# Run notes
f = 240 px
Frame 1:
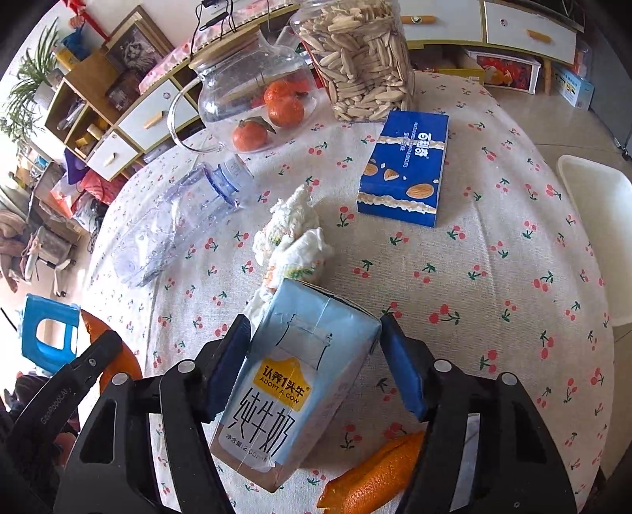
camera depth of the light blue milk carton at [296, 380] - 9.3 cm.
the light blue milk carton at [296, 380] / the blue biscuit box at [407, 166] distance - 15.0 cm.
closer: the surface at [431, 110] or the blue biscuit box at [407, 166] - The blue biscuit box at [407, 166].
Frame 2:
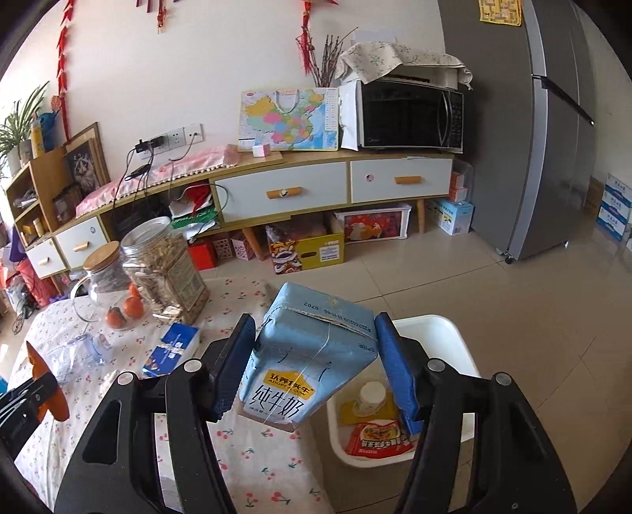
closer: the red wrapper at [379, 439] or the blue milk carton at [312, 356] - The blue milk carton.
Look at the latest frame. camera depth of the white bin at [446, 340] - 36.0 cm.
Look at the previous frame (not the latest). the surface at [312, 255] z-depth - 14.6 cm.
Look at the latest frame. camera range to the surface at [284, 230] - 98.1 cm.
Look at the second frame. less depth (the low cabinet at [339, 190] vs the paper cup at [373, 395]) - The paper cup.
